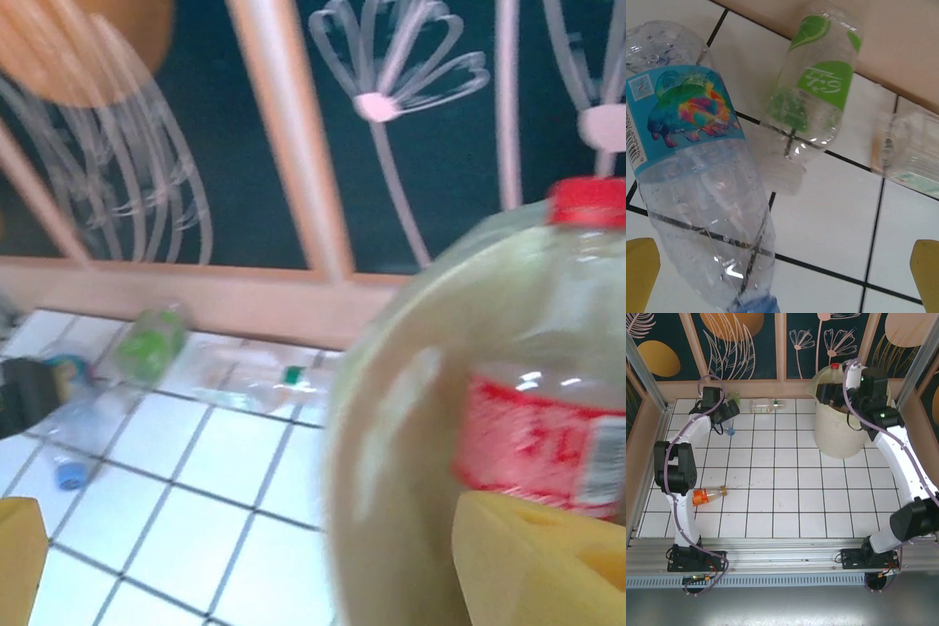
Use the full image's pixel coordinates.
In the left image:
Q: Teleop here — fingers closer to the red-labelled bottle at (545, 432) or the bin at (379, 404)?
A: bin
